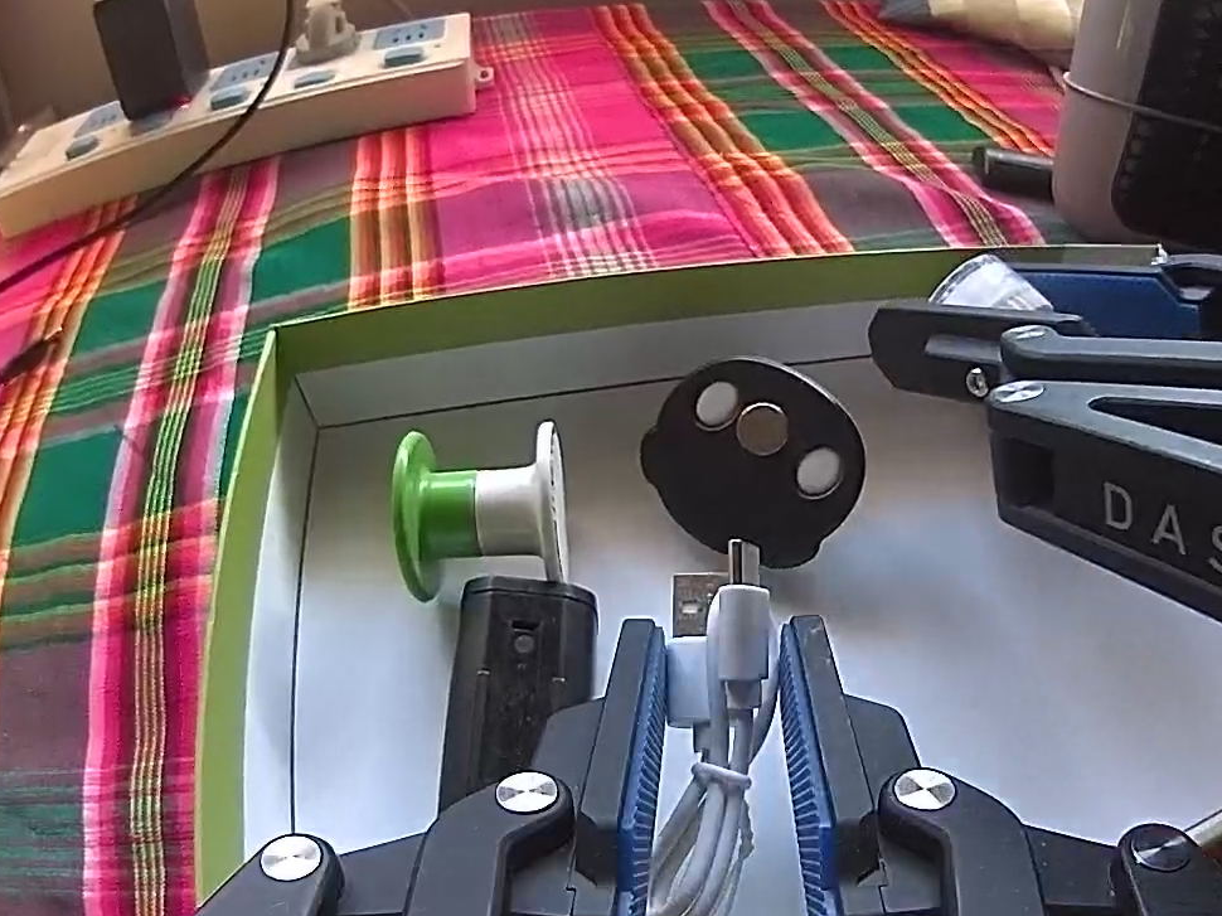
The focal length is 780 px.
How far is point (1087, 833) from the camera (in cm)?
12.7
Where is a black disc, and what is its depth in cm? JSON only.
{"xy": [750, 454], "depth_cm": 15.7}
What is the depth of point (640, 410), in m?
0.19
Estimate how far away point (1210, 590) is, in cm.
7.0
